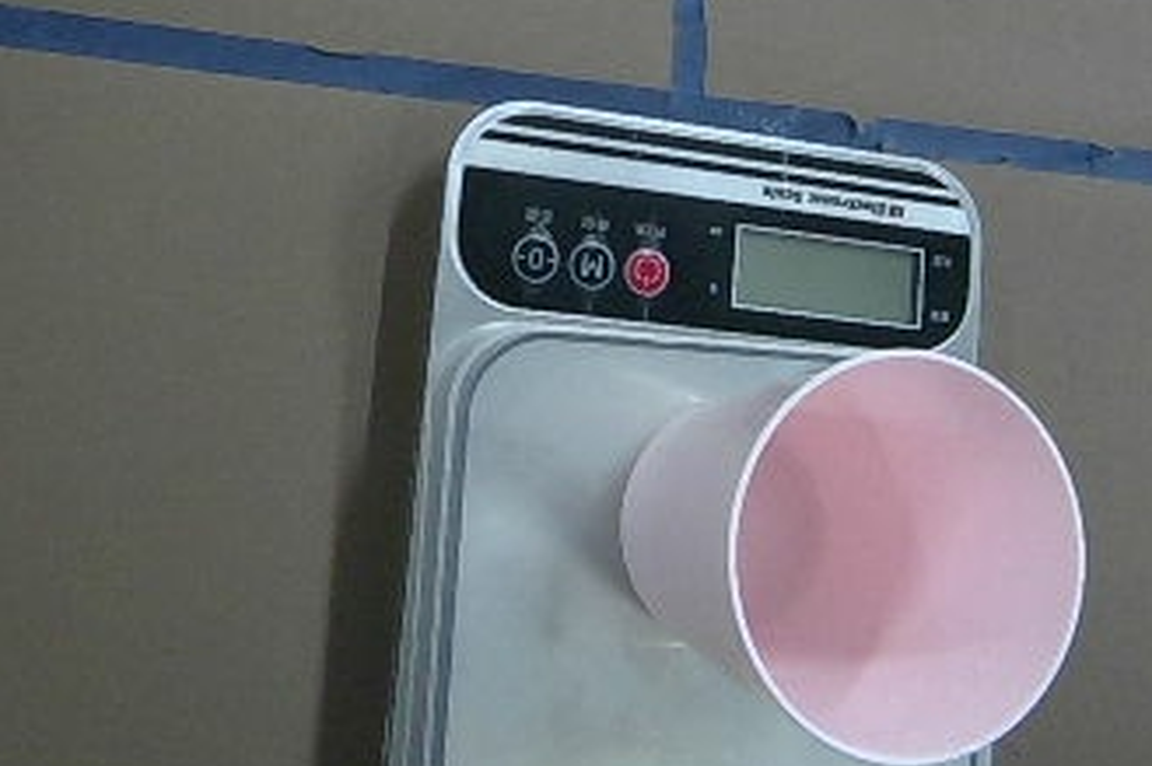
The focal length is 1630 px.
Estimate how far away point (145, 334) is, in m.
0.384
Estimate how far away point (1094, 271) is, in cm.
47.2
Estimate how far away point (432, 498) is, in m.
0.376
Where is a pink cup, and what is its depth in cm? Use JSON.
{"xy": [859, 529], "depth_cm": 37.9}
